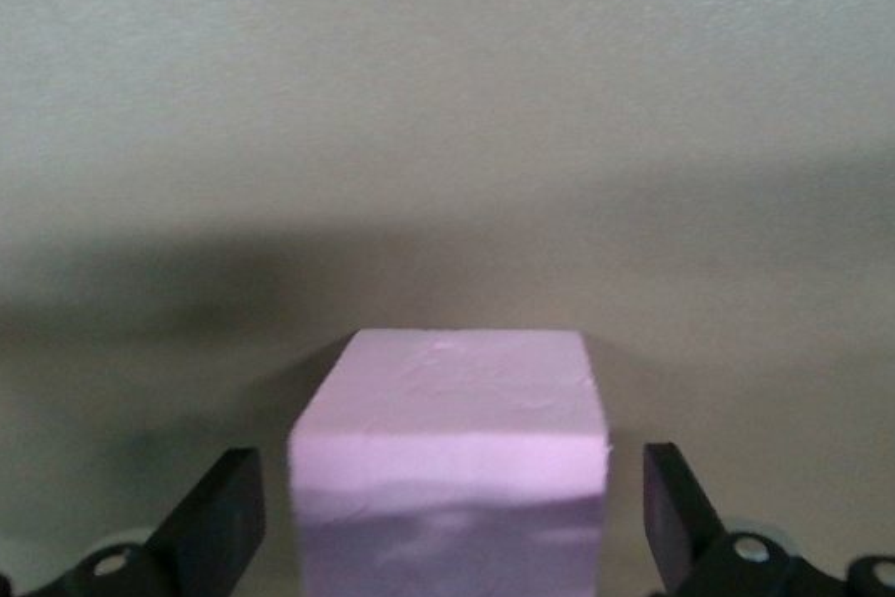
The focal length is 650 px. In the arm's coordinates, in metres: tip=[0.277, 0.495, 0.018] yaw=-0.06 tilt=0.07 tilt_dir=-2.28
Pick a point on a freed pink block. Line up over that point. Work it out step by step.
Freed pink block: at (448, 475)
Spot straight below the gripper: (455, 453)
Gap right in the image ≈ 0.002 m
Gap up in the image ≈ 0.012 m (as if seen from straight overhead; perspective puts the point's pixel below the landing spot)
Image right, in the arm's axes = (cos(yaw), sin(yaw)) = (cos(-0.06), sin(-0.06)) = (0.998, -0.060)
Image up, in the arm's axes = (-sin(yaw), cos(yaw)) = (0.060, 0.998)
Move = gap right · image right + gap up · image up = 0.002 · (0.998, -0.060) + 0.012 · (0.060, 0.998) = (0.003, 0.012) m
New position = tip + move = (0.277, 0.495) + (0.003, 0.012) = (0.280, 0.507) m
Distance to move = √(0.003² + 0.012²) = 0.012 m
Lined up before the move (within 0.02 m)? 0.012 < 0.02, so yes
